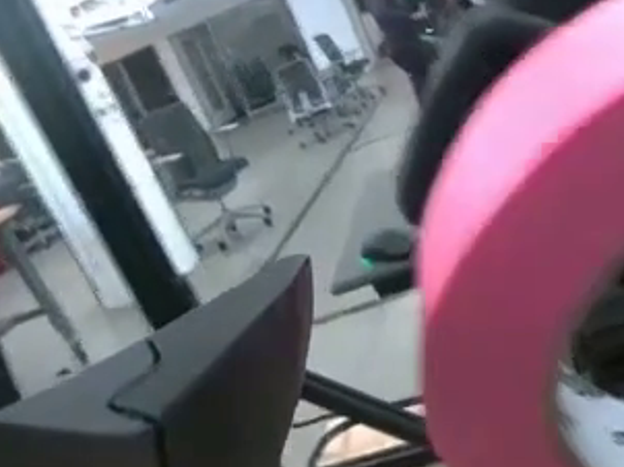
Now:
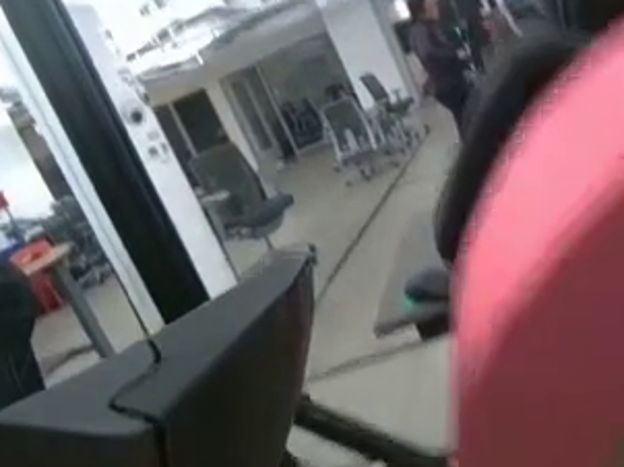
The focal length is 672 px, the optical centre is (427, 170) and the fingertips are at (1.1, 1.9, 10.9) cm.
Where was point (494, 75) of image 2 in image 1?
[450, 40]
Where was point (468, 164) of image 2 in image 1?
[427, 132]
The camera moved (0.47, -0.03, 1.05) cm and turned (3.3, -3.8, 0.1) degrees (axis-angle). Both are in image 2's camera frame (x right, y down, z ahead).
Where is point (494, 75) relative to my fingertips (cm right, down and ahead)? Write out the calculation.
Match in image 1: (450, 40)
Lens distortion: small
Without the rotation = (450, 40) rotated by (-3.3, 3.8, -0.1) degrees = (494, 79)
Shift in y = 79 − 75 = 4 px, too small to triangulate
Depth by eye ≈ 14.7 cm
Right of the camera = (x − centre x) × depth / focal length = (494 − 427) × 14.7 / 672 = 1.5 cm
Down from the camera = (y − centre y) × depth / focal length = (75 − 170) × 14.7 / 672 = -2.1 cm
From the fingertips = (right, down, depth) − fingertips = (1.5, -2.1, 14.7) − (1.1, 1.9, 10.9) = (0.4, -4.0, 3.8) cm
Between the fingers? no
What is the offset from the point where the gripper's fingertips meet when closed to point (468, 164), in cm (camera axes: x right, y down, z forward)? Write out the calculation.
Match in image 1: (427, 132)
Lens distortion: small
Without the rotation = (427, 132) rotated by (-3.3, 3.8, -0.1) degrees = (472, 171)
Shift in y = 171 − 164 = 7 px, too small to triangulate
Depth by eye ≈ 15.3 cm
Right of the camera = (x − centre x) × depth / focal length = (468 − 427) × 15.3 / 672 = 0.9 cm
Down from the camera = (y − centre y) × depth / focal length = (164 − 170) × 15.3 / 672 = -0.1 cm
From the fingertips = (right, down, depth) − fingertips = (0.9, -0.1, 15.3) − (1.1, 1.9, 10.9) = (-0.2, -2.0, 4.4) cm
Between the fingers? no
